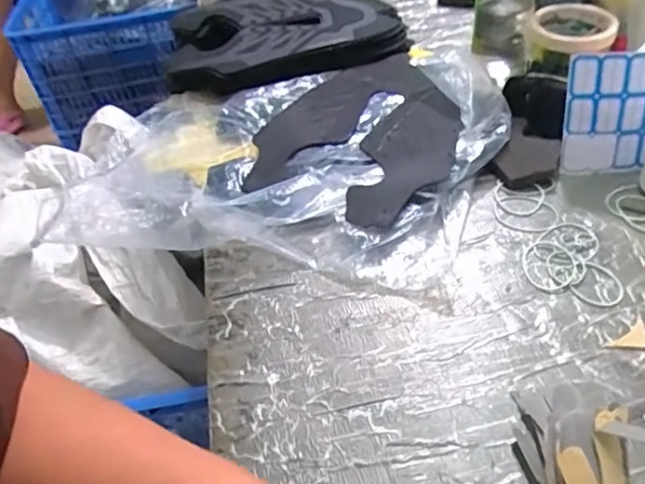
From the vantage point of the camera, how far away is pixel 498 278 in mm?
507

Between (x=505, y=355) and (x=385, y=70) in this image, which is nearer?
(x=505, y=355)

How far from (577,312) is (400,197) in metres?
0.181

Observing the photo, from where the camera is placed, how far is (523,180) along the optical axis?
58.3cm

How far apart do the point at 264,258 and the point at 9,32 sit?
1.163 m

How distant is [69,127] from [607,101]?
1449 mm

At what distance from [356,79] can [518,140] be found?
0.685ft

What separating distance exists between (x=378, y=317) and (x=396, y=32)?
0.444 metres

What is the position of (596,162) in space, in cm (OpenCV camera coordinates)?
(27.7, -8.1, 58.7)

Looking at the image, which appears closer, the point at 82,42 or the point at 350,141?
the point at 350,141

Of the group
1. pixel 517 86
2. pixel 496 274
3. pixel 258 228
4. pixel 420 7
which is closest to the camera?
pixel 496 274

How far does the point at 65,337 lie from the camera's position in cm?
70.2

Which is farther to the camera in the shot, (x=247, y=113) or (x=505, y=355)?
(x=247, y=113)

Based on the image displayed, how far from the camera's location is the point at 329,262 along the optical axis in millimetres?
536

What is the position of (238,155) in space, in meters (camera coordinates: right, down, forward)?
(-0.090, -0.093, 0.629)

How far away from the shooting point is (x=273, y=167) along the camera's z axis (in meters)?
0.607

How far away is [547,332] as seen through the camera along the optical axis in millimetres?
465

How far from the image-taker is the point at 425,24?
85.7 centimetres

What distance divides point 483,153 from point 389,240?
0.482ft

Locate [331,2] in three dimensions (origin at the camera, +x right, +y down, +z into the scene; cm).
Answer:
(1.2, -32.0, 77.0)

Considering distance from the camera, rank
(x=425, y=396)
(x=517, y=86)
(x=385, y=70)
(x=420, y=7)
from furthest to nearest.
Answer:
(x=420, y=7) → (x=385, y=70) → (x=517, y=86) → (x=425, y=396)

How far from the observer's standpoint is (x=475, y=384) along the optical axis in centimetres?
44.0

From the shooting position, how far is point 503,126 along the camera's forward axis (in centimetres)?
60.2
